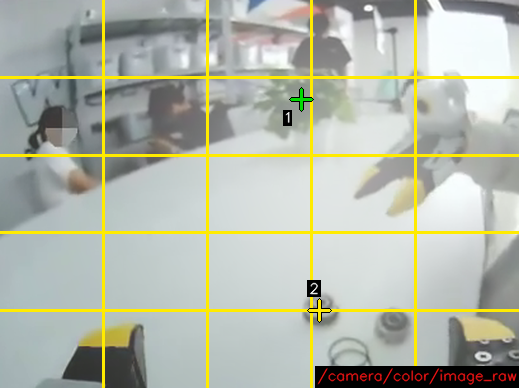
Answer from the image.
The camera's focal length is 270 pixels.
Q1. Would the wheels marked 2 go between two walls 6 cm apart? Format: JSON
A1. {"result": true}

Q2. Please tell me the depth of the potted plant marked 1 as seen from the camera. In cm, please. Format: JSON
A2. {"result_cm": 83.0}

